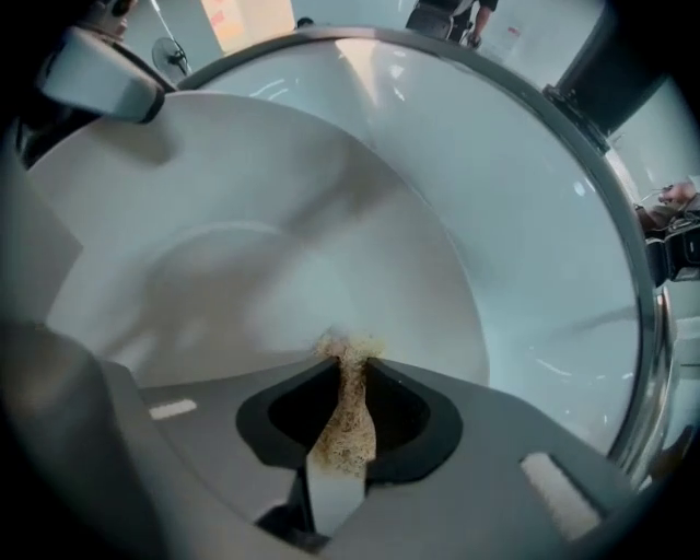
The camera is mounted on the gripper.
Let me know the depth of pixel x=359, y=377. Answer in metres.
0.102 m
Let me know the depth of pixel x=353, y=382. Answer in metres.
0.102 m
